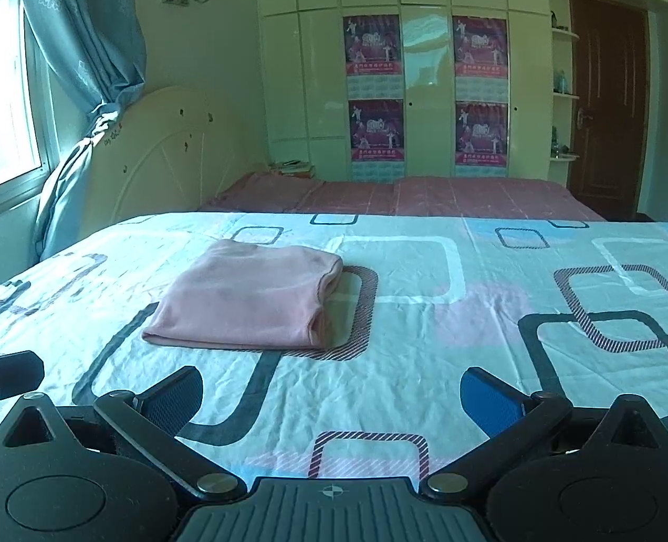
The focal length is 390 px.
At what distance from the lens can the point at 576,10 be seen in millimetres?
2247

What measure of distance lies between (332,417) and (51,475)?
355 millimetres

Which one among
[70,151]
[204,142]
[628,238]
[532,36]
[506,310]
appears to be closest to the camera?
[506,310]

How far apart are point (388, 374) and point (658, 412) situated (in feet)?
1.09

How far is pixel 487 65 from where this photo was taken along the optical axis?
7.546 ft

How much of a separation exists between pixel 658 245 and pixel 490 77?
6.991 feet

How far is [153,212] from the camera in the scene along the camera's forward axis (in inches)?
57.82

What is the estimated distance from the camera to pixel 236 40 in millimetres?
2115

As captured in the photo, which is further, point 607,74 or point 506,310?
point 607,74

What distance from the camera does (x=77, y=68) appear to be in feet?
3.10

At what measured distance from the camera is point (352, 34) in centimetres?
236.7

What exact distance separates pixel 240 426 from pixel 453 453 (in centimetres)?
21.0

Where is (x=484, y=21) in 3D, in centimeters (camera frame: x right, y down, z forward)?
(103.0, -171.7, 215.0)

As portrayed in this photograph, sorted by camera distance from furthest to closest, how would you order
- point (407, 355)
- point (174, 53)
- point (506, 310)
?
1. point (174, 53)
2. point (506, 310)
3. point (407, 355)

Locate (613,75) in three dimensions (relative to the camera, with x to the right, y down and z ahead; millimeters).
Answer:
(2409, -1698, 2427)

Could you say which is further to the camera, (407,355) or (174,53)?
(174,53)

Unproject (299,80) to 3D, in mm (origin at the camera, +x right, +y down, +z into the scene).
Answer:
(-250, -1371, 2576)

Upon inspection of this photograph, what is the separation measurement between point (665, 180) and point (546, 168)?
1334 mm

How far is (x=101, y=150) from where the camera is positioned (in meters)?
1.13

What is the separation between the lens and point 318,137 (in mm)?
2758

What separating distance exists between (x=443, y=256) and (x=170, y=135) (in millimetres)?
1364

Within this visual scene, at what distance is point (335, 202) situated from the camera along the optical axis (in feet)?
6.51

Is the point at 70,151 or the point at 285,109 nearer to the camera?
the point at 70,151
